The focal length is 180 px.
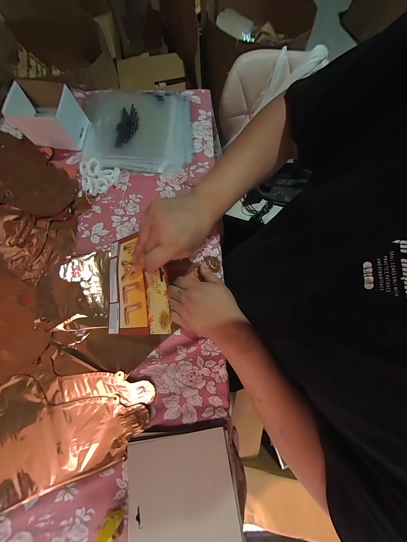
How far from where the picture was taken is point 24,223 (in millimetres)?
397

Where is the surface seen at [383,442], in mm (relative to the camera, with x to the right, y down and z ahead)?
(155, 148, 155)

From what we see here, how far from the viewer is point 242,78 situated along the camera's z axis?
0.628 metres

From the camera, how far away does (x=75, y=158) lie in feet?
1.432

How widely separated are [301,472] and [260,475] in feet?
2.392

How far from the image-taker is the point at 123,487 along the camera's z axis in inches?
11.93

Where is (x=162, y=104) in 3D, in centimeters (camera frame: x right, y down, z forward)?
(-10.6, -42.9, 46.3)

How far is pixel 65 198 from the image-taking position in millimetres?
414

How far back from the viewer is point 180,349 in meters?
0.344

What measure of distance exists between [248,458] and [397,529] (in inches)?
32.59

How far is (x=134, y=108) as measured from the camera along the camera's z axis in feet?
1.474

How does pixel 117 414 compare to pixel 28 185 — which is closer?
pixel 117 414

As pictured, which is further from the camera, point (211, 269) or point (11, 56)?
point (11, 56)

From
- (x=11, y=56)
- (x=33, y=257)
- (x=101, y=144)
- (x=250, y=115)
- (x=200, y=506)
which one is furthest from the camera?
(x=11, y=56)

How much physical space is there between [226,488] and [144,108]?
826 mm

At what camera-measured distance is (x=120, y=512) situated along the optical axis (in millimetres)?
290

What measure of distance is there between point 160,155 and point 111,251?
0.833 feet

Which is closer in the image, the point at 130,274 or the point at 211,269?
the point at 130,274

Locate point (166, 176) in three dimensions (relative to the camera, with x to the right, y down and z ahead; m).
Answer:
(-0.086, -0.223, 0.423)

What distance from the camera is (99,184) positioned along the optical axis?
41.1 cm

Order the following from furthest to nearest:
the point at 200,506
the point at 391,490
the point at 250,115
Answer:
the point at 250,115 > the point at 200,506 > the point at 391,490

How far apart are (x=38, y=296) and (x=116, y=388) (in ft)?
0.789

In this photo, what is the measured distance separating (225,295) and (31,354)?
385 mm
